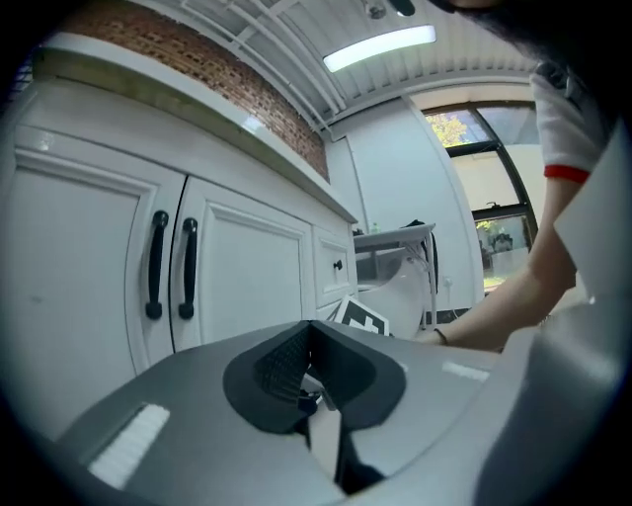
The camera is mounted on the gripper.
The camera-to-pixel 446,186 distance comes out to 40.6 in.
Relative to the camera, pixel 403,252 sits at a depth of 43.7 in.
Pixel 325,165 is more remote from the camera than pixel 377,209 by 13.8 in.
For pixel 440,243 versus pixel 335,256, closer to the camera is pixel 335,256.
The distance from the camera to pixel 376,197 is 53.7 in.
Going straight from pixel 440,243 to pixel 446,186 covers 21.8 in.
